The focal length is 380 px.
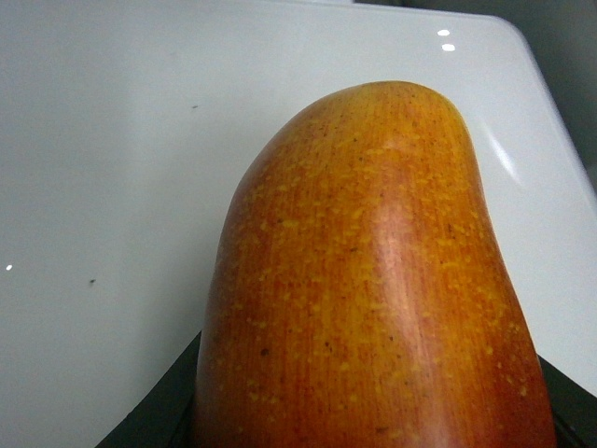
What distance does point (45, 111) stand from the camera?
5.47 inches

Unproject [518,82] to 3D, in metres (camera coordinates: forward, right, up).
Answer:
(0.199, 0.112, 0.080)

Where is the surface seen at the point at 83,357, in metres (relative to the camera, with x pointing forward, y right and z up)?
(0.109, -0.065, -0.036)

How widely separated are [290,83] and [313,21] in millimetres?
42

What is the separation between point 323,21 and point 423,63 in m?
0.06

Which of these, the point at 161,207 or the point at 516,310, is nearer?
the point at 516,310

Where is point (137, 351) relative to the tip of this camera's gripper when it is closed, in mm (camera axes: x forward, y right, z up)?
(12, -59, -13)

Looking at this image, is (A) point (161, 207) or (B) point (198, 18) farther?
(B) point (198, 18)

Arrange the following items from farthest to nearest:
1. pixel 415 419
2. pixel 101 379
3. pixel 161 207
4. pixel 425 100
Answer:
pixel 161 207, pixel 101 379, pixel 425 100, pixel 415 419

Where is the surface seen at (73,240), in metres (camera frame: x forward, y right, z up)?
(0.122, -0.076, -0.003)

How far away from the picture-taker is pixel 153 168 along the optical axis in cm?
13.8

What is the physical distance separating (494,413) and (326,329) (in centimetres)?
2.9

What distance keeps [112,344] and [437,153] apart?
0.341ft

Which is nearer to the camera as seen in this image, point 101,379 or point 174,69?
point 101,379

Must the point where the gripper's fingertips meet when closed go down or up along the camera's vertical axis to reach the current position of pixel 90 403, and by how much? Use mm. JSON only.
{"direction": "down", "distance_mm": 26}

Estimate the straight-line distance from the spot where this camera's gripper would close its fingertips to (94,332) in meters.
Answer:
0.07

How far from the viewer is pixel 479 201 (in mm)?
69

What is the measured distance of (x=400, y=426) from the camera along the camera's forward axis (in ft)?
0.17

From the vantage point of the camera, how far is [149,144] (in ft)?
0.47

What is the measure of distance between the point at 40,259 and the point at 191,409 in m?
0.09

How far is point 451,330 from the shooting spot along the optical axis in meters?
0.06

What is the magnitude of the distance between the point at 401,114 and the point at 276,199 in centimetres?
2.8

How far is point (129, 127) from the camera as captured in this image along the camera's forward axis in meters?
0.14

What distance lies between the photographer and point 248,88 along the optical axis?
162 millimetres

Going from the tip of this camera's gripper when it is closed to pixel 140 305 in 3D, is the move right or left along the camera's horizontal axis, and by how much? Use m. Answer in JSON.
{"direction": "left", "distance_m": 0.060}

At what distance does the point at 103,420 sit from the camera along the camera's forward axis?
10.3cm

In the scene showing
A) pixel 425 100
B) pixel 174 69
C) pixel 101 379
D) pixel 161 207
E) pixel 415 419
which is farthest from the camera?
pixel 174 69
